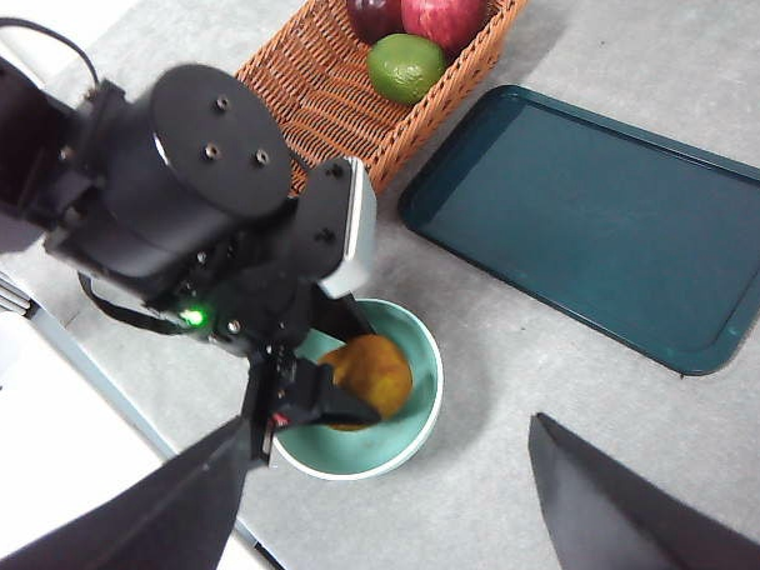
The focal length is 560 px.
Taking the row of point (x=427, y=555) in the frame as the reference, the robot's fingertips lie above it.
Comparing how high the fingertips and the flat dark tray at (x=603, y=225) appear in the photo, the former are lower.
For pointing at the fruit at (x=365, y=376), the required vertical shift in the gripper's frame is down.
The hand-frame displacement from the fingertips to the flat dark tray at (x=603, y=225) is 15.9 centimetres to the right, 2.9 centimetres down and 30.4 centimetres forward.
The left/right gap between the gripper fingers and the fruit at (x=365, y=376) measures 1.4 centimetres to the left.
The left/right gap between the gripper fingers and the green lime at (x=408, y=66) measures 1.7 centimetres to the right.
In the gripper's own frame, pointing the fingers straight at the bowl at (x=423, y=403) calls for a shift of 2.3 centimetres to the right and 12.3 centimetres down.
